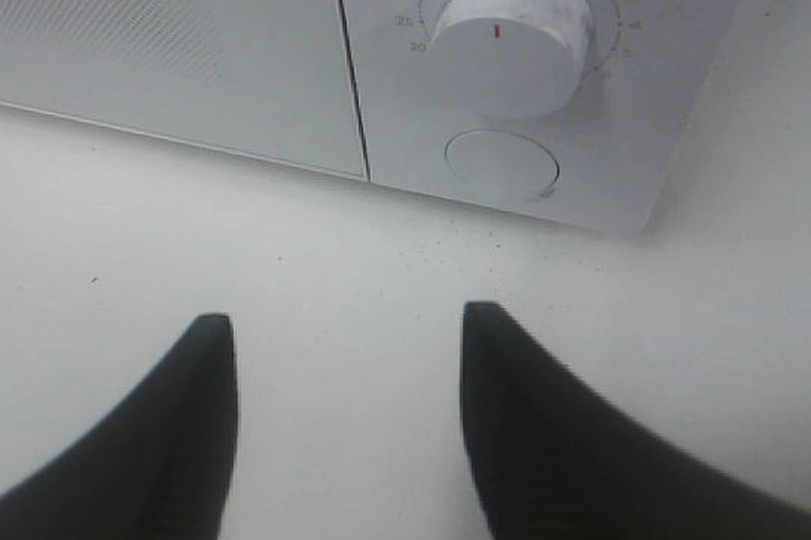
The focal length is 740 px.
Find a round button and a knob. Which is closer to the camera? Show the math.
Round button: pixel (499, 165), depth ≈ 23.1 cm
Knob: pixel (514, 37), depth ≈ 16.3 cm
Comparison: 16.3 < 23.1
Answer: knob
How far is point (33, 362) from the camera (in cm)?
26.1
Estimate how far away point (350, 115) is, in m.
0.234
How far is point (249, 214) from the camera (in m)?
0.285
